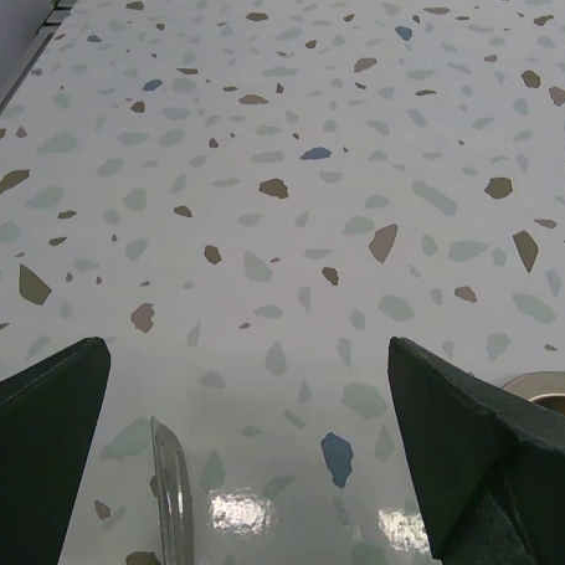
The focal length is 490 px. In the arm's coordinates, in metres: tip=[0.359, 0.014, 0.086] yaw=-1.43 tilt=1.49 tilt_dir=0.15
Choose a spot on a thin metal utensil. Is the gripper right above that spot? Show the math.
Thin metal utensil: at (173, 484)
Where the gripper would land: (270, 433)
Error right in the picture ≈ -0.040 m
Error up in the picture ≈ -0.021 m
Picture right, in the arm's axes = (cos(yaw), sin(yaw)) = (cos(-1.43), sin(-1.43)) = (0.140, -0.990)
Picture up, in the arm's axes = (-sin(yaw), cos(yaw)) = (0.990, 0.140)
Move = error right · picture right + error up · picture up = -0.040 · (0.140, -0.990) + (-0.021) · (0.990, 0.140) = (-0.026, 0.037) m
Target = tip + move = (0.359, 0.014) + (-0.026, 0.037) = (0.333, 0.051) m
Distance to move = √((-0.026)² + 0.037²) = 0.045 m
Lined up (within 0.02 m)? 0.045 ≥ 0.02, so no
